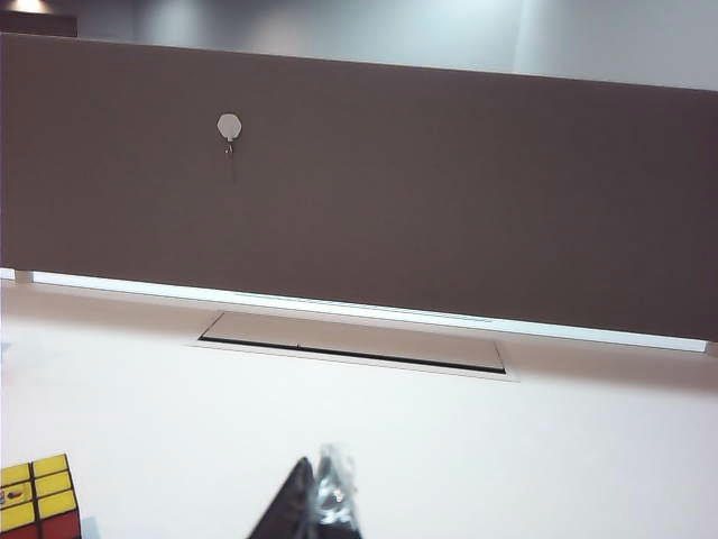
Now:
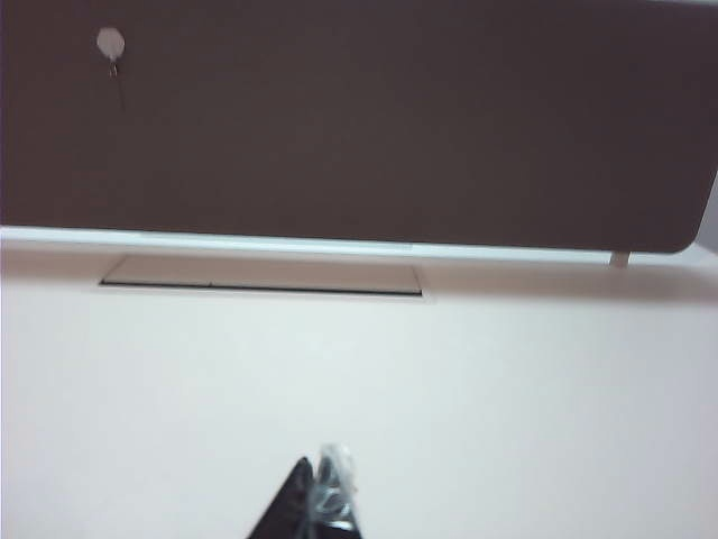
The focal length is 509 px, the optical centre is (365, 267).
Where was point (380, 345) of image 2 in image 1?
[463, 422]
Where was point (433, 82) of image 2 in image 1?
[522, 165]
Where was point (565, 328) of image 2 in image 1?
[660, 421]
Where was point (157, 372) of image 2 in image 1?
[250, 430]
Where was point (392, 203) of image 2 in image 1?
[475, 278]
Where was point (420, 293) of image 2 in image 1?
[502, 370]
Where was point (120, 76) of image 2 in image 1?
[235, 155]
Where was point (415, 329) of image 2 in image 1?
[498, 409]
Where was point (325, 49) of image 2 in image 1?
[419, 134]
